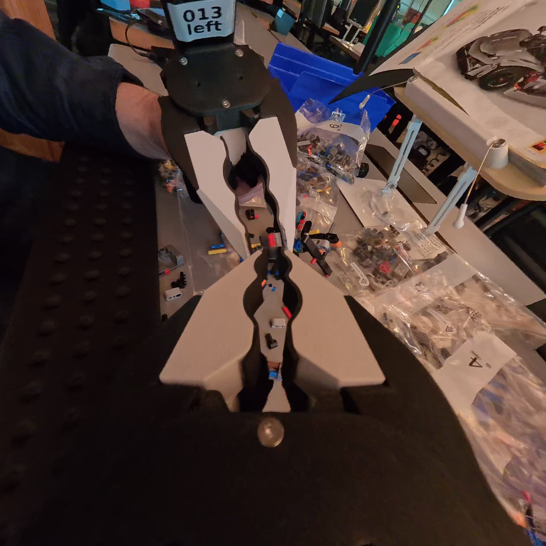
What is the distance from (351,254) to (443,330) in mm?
147

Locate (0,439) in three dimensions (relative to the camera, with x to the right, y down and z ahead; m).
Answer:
(-0.155, 0.095, 0.131)

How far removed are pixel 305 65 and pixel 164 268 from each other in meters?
0.744

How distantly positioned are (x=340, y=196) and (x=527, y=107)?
0.242 metres

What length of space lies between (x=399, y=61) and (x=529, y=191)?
1.198ft

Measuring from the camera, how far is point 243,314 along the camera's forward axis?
8.5 cm

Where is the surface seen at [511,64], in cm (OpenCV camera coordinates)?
(28.6, -25.0, 27.5)

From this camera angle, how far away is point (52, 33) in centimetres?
54.0

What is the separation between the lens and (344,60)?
275.1 cm

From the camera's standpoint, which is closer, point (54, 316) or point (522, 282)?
point (54, 316)

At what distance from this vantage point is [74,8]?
0.900 meters

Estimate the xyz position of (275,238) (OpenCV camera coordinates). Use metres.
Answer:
(0.002, -0.023, 0.154)

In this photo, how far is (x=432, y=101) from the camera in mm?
310

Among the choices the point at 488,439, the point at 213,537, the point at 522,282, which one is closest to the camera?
the point at 213,537

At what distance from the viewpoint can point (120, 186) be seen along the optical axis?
0.871 feet

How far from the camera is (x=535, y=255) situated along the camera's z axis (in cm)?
96.8

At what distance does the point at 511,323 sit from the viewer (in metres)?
0.297

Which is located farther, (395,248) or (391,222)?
(391,222)

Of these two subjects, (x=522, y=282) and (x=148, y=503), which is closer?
(x=148, y=503)

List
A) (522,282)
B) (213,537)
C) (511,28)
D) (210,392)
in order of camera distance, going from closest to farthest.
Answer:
(213,537), (210,392), (511,28), (522,282)

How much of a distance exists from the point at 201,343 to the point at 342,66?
90.2cm

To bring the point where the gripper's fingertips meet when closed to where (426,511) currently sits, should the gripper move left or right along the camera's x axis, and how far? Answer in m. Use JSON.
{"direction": "right", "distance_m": 0.026}

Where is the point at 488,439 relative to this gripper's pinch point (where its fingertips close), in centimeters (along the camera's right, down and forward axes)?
(20.6, 17.4, 6.7)

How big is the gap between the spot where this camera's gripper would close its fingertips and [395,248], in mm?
279

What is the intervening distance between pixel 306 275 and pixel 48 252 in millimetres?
230

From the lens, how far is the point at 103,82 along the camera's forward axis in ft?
0.791

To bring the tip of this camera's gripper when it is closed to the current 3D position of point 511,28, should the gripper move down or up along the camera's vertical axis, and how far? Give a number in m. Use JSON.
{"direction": "up", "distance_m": 0.298}
